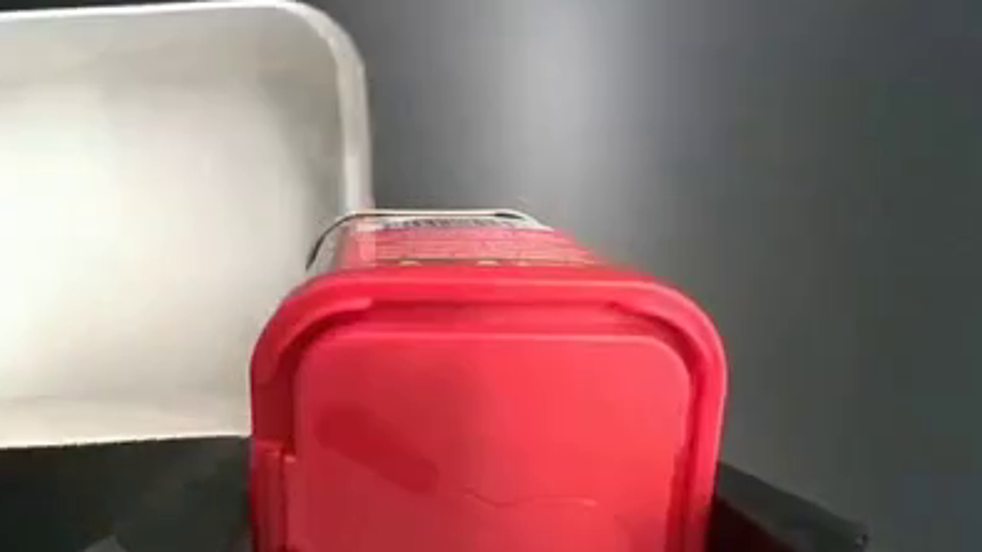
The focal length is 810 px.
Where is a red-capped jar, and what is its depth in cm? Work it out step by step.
Pixel: (481, 510)
Opposite edges: (252, 492), (712, 492)
Size in the image = 712 - 252 = 460 px
Physical size ≈ 4.7 cm
Depth = focal length · physical size / size in the image = 810 · 4.7 / 460 = 8.3 cm
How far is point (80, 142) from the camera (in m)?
0.320
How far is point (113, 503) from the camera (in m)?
0.344
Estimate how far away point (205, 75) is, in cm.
31.3
